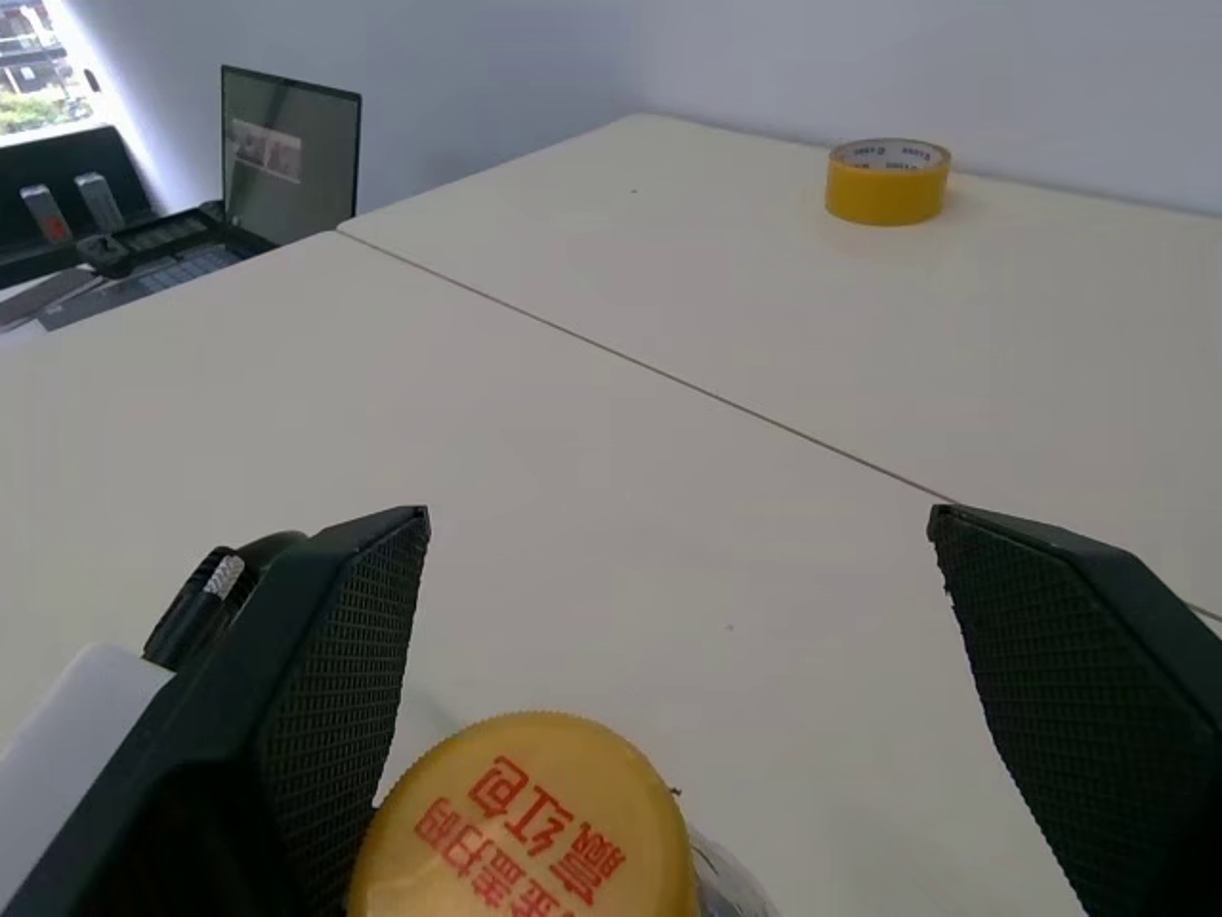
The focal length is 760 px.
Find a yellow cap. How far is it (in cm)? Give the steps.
Position in the image: (537, 812)
Endpoints: (377, 814), (680, 814)
Apparent span = 680 − 377 = 303 px
Real span ≈ 2.9 cm
Distance from the camera = focal length × real span ÷ apparent span = 760 × 2.9 ÷ 303 = 7.3 cm
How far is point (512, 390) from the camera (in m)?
0.41
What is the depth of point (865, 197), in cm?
53.4
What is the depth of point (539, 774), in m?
0.07
